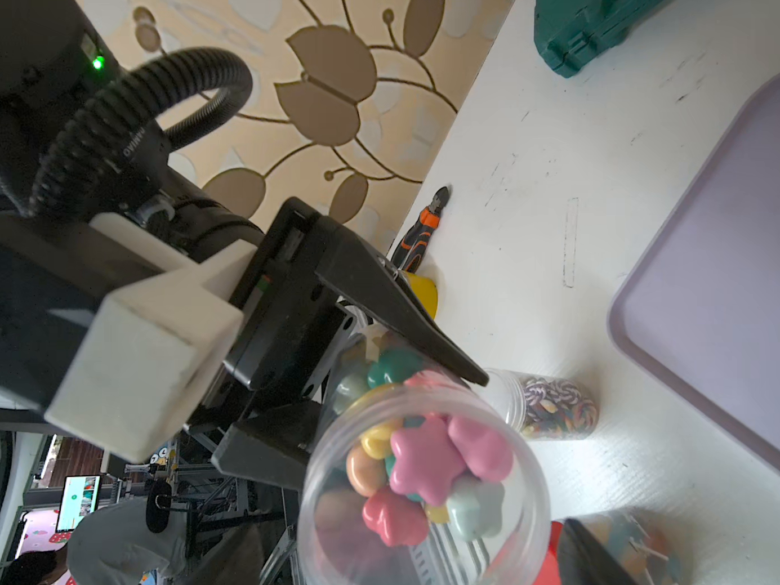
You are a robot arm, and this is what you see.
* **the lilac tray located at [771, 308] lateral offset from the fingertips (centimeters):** right: 24.7
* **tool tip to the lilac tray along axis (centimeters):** 17.2
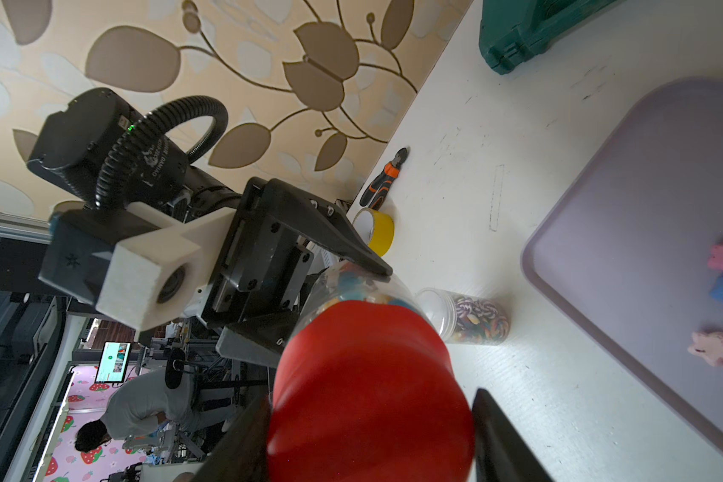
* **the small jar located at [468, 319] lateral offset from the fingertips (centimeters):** right: 11.5
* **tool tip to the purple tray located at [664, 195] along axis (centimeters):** 18.7
